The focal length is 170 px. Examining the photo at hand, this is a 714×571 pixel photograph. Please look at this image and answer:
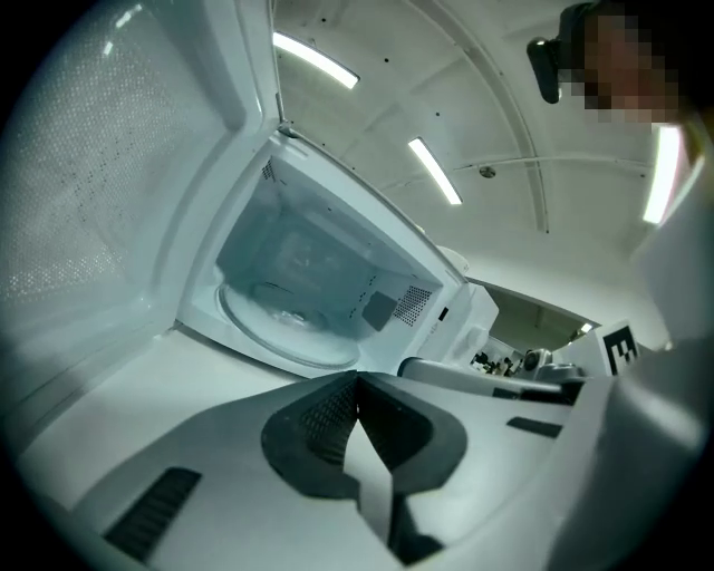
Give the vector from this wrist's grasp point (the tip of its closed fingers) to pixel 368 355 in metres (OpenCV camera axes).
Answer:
(0.010, 0.074, 0.183)

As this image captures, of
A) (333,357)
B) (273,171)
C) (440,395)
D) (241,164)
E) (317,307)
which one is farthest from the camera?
(317,307)

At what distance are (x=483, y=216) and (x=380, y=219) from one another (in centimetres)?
339.9

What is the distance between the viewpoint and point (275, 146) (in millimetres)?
127

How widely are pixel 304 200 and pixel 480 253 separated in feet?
10.95

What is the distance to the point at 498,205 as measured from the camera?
6.831 feet

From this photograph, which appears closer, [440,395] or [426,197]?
[440,395]

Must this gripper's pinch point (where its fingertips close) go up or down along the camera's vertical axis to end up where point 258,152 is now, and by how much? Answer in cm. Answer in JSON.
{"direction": "up", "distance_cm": 17.8}

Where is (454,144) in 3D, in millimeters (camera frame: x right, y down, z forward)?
(1361, -2014, 1772)

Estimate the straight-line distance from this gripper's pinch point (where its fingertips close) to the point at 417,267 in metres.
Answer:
0.17

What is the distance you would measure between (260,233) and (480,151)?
111.17 inches

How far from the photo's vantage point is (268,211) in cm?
28.4

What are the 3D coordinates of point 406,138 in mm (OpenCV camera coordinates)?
(790, -2438, 2201)

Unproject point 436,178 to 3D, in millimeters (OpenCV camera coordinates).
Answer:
(1133, -1556, 2076)

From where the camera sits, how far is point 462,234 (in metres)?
2.90

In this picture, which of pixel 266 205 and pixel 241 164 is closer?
pixel 241 164

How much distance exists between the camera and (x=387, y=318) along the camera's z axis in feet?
1.02

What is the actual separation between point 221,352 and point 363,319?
0.925 feet

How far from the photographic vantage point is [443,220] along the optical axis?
3.16 m

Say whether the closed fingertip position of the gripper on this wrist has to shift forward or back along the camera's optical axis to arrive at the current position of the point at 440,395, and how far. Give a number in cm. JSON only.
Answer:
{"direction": "back", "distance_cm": 4.0}

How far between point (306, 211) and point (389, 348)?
0.32 meters

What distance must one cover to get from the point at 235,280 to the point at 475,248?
3.49m

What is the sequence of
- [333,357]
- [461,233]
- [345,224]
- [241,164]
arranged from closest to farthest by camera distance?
[241,164] → [333,357] → [345,224] → [461,233]

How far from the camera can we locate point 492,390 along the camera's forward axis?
0.07m

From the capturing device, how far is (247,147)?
0.327ft

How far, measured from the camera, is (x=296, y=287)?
41.3 centimetres

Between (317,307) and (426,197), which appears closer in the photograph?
(317,307)
